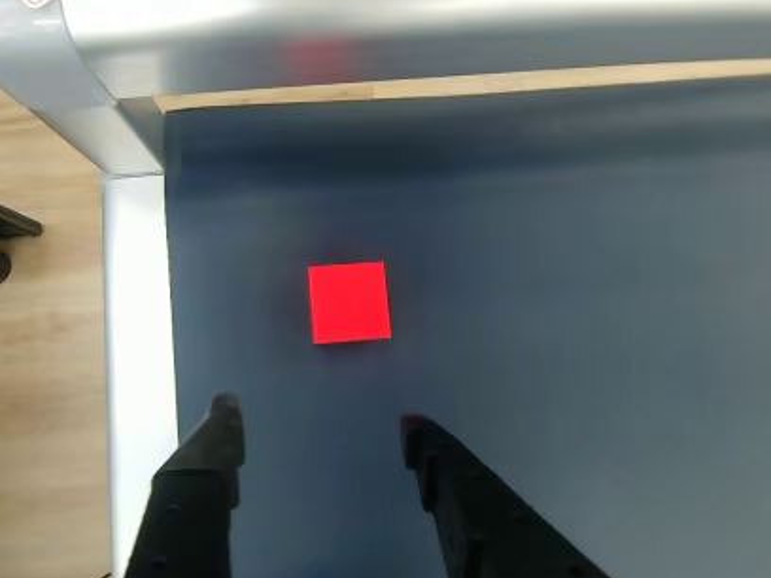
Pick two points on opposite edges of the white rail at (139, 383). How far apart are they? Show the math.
Actual size ≈ 3.0 cm
Edges: (108, 384), (174, 382)
Size in pixels = √((174 − 108)² + (384 − 382)²) = 66 px
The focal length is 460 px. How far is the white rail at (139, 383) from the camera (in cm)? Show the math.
Distance from the camera = focal length × actual size ÷ size in pixels = 460 × 3.0 ÷ 66 = 20.9 cm
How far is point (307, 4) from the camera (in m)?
0.129
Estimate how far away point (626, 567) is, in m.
0.202
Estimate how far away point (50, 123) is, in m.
0.170
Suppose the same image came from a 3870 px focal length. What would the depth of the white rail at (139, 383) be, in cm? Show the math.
Distance from the camera = focal length × actual size ÷ size in pixels = 3870 × 3.0 ÷ 66 = 175.9 cm
